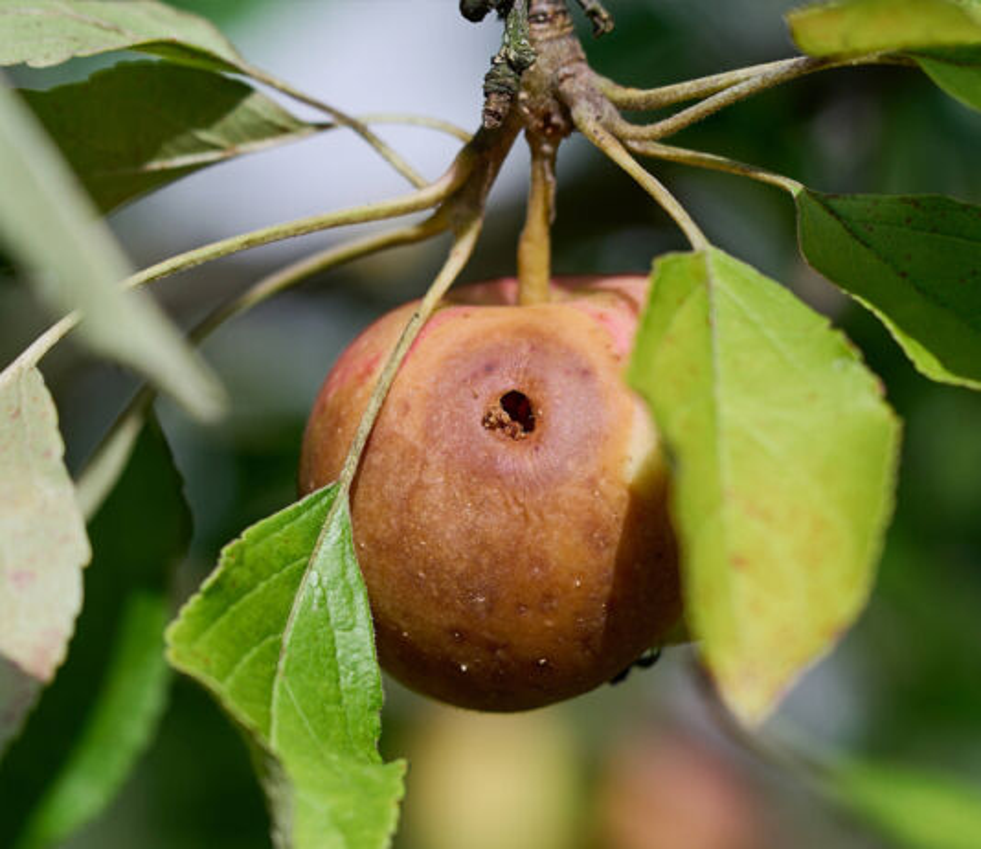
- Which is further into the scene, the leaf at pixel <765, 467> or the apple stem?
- The apple stem
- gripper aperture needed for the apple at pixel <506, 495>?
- 54 mm
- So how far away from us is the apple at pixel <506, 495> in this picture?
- 264 mm
